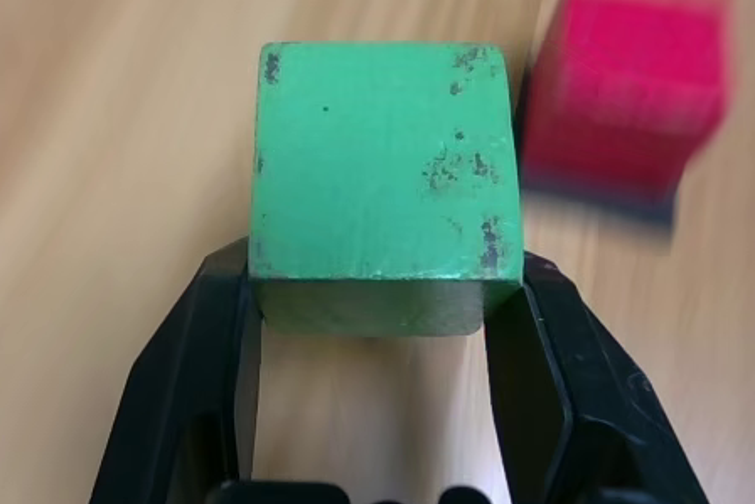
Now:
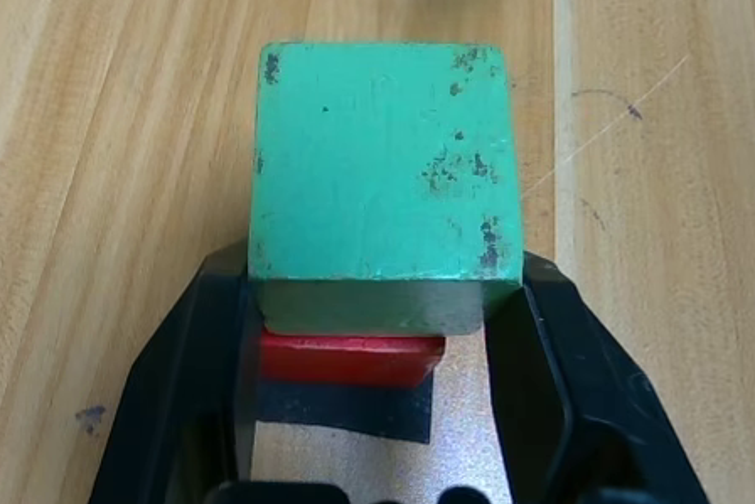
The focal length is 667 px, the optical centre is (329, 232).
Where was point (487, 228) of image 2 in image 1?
moved
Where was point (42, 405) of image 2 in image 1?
hidden
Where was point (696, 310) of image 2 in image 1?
out of view
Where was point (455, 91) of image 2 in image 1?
moved
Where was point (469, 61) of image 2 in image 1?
moved
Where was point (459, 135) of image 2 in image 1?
moved
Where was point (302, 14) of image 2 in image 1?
out of view
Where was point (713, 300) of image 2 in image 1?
out of view
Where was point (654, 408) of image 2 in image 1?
on the gripper
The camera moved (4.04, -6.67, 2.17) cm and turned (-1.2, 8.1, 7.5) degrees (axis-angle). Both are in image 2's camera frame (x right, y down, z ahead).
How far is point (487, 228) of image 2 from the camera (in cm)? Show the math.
In image 1: it moved, so can't triangulate
Estimated depth ~ 9.2 cm
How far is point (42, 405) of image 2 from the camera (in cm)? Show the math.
In image 1: hidden, so can't triangulate
Estimated depth ~ 16.2 cm
